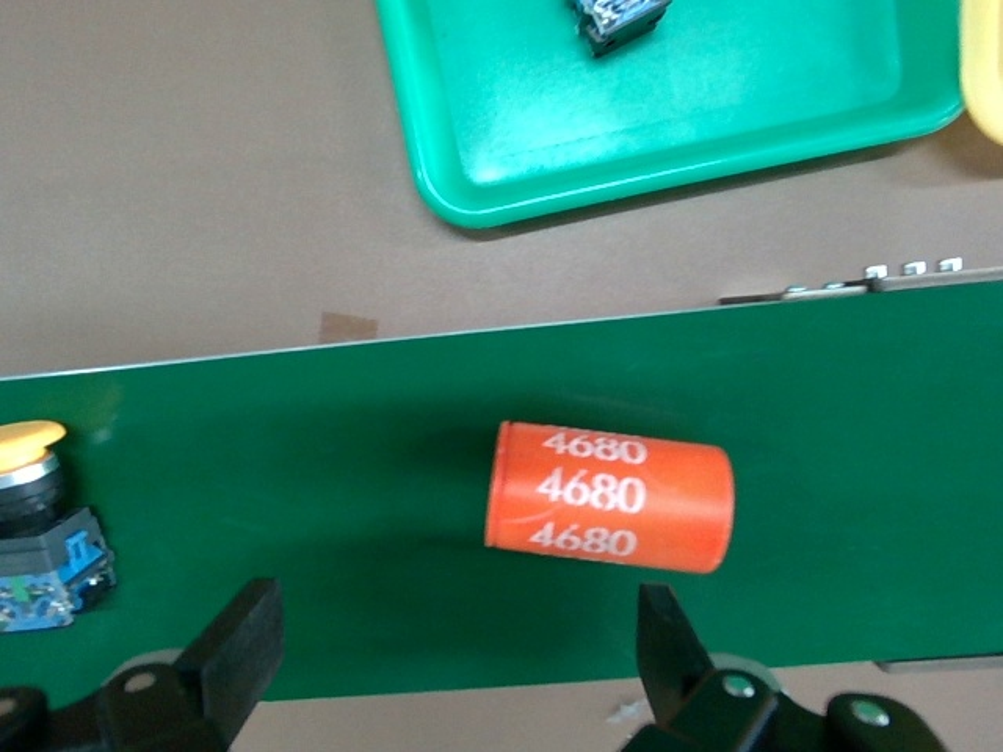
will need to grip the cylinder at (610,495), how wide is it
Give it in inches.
That'd be about 1.5 in.
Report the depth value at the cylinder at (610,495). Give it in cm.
I'd say 17.0 cm.
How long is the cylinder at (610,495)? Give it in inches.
Roughly 2.7 in.
